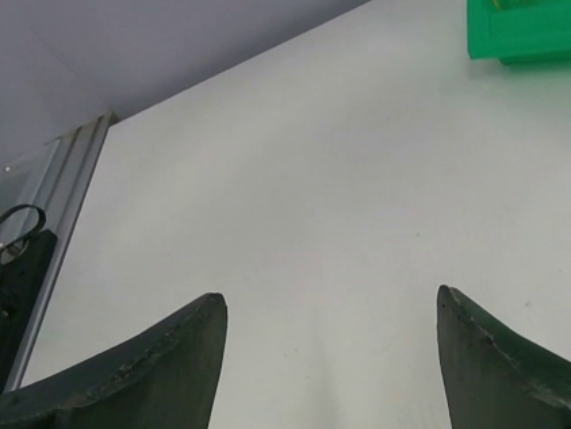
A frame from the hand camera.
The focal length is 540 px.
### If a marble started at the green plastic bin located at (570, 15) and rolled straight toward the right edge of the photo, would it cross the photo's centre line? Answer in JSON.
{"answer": "no"}

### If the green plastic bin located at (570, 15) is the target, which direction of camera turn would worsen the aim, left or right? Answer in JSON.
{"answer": "left"}

